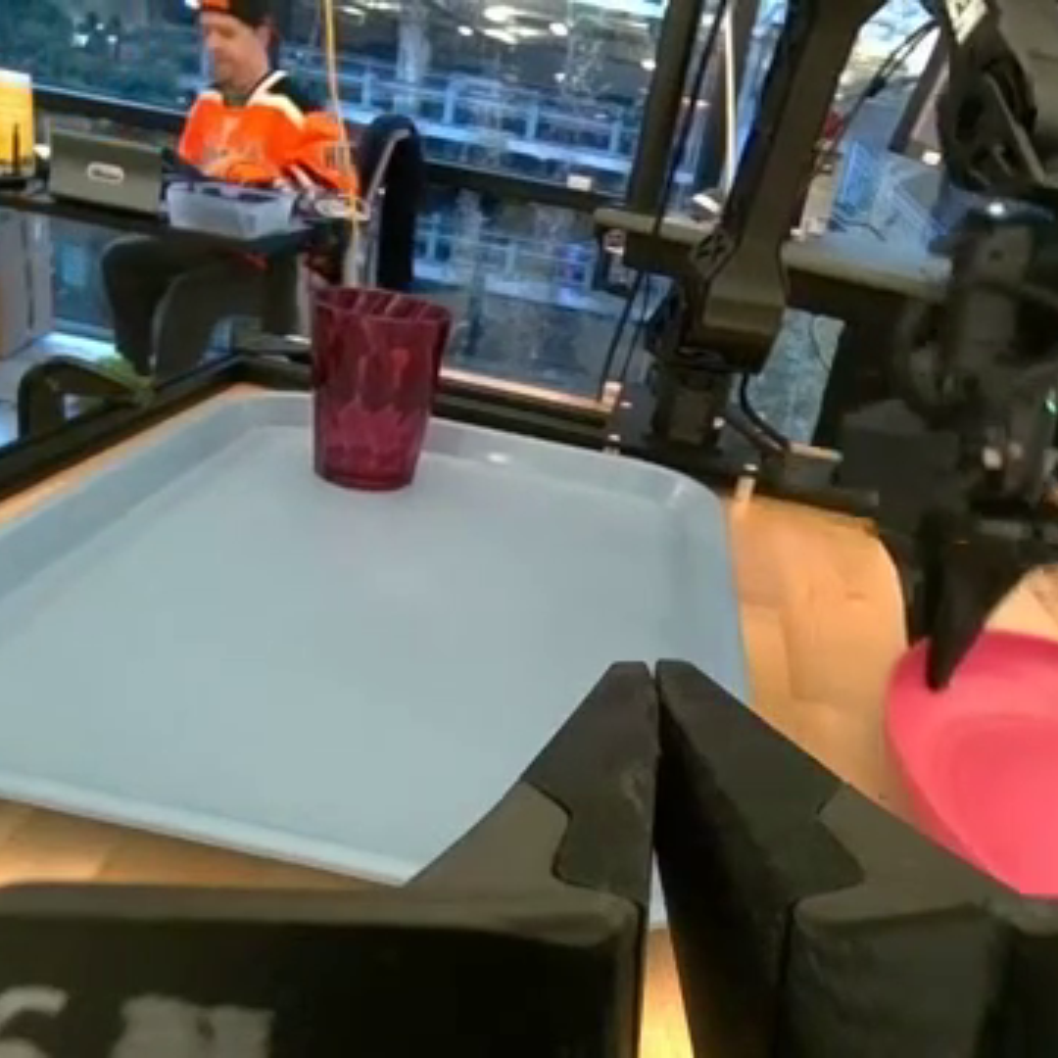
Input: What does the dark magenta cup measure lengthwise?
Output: approximately 0.130 m
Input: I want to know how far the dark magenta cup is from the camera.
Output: approximately 0.587 m
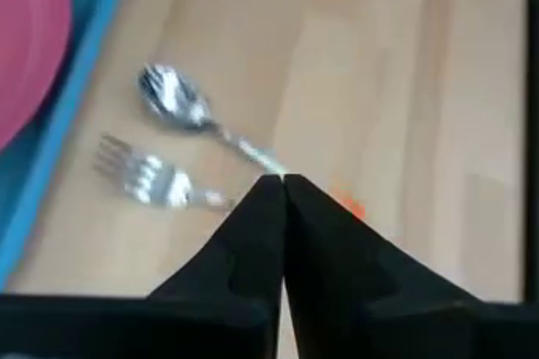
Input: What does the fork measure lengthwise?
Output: approximately 0.076 m
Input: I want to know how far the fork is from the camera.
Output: approximately 0.326 m
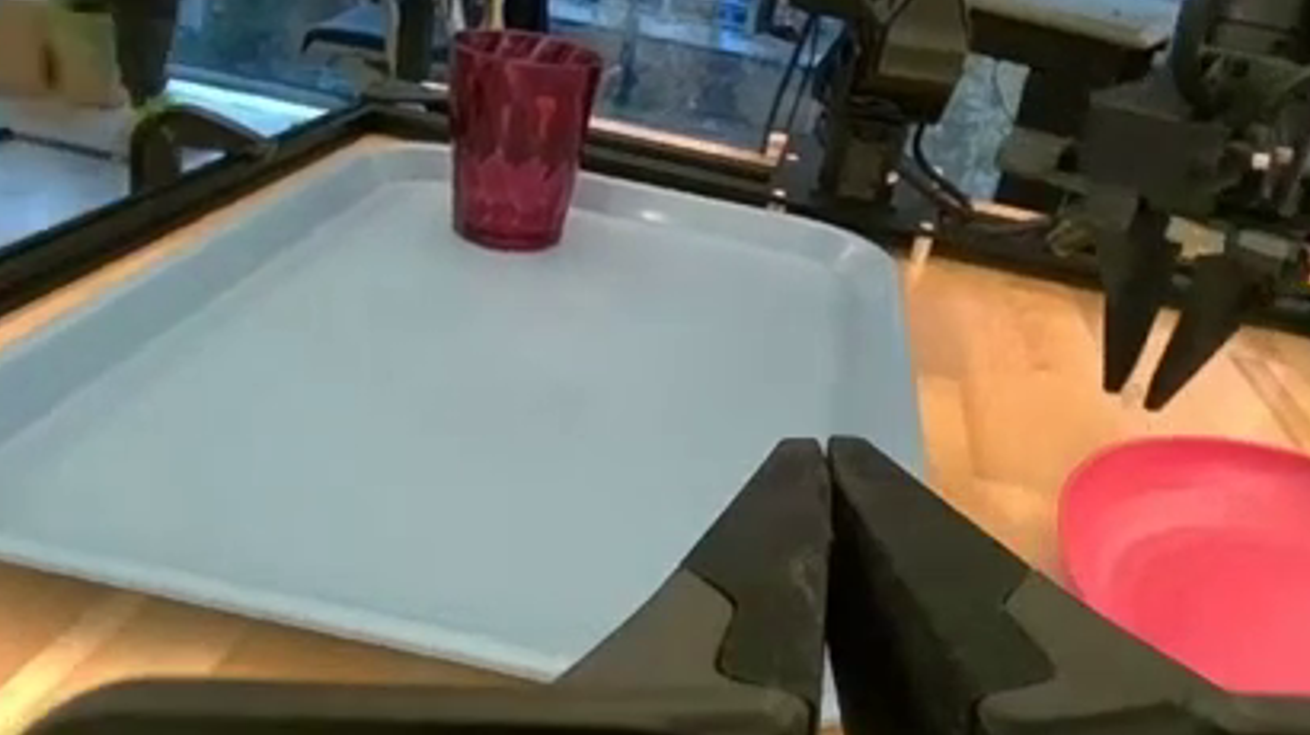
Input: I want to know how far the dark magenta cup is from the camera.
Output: approximately 0.586 m
